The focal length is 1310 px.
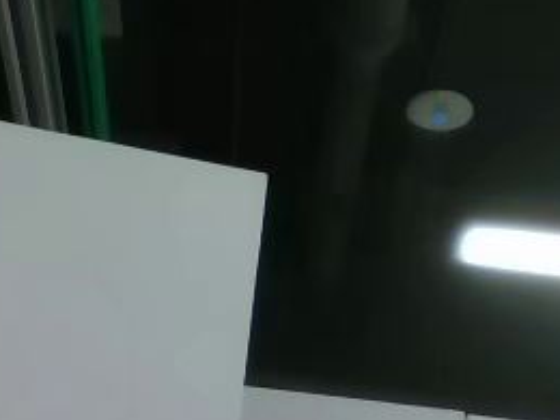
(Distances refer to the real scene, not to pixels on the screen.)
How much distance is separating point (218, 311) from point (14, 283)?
0.16 meters

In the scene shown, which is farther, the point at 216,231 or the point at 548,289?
the point at 548,289

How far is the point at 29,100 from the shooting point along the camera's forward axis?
9.656ft

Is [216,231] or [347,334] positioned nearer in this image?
[216,231]

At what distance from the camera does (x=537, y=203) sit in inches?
159.02

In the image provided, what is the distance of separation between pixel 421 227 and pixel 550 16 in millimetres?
1082

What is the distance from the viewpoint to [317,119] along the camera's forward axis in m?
3.67

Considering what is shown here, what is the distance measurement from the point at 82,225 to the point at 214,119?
105.55 inches

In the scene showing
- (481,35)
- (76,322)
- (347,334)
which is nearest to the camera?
(76,322)

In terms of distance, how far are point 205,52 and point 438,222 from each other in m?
1.10

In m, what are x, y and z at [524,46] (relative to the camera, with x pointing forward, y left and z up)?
(3.386, -0.624, 0.421)

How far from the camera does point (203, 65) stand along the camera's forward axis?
3.49 metres

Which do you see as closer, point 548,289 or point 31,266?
point 31,266

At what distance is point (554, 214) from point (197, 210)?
3.14 meters

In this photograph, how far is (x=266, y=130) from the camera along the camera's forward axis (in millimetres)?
3725

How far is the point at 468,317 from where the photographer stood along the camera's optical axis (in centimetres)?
458.6

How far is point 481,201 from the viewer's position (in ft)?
13.28

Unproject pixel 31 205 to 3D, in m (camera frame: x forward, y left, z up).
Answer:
(1.031, 0.197, 0.003)

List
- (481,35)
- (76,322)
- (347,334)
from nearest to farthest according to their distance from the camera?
(76,322) → (481,35) → (347,334)

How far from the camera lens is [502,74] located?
11.500 ft

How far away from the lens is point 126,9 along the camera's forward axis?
326.0 centimetres

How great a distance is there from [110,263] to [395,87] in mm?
2632

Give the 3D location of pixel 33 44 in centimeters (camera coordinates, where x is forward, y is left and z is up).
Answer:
(278.1, 53.0, 35.6)
